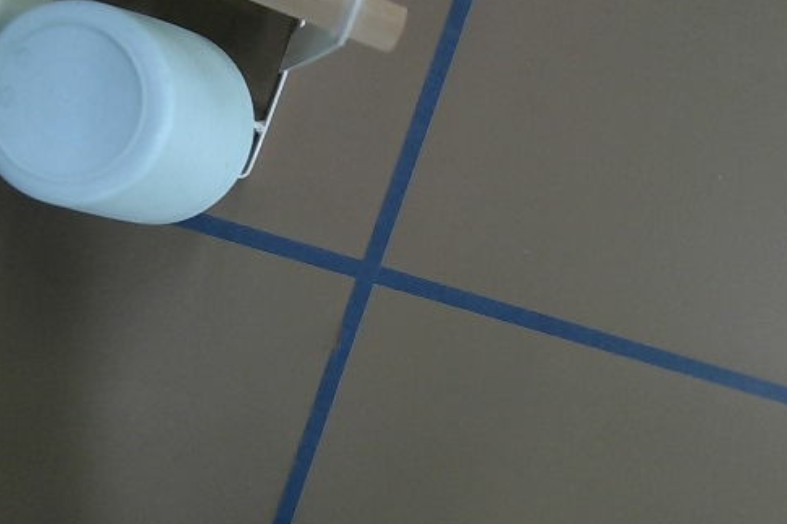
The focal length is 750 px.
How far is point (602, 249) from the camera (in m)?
0.410
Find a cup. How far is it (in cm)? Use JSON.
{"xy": [114, 114], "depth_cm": 20.2}
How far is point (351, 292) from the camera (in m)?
0.389
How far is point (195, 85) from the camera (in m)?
0.225
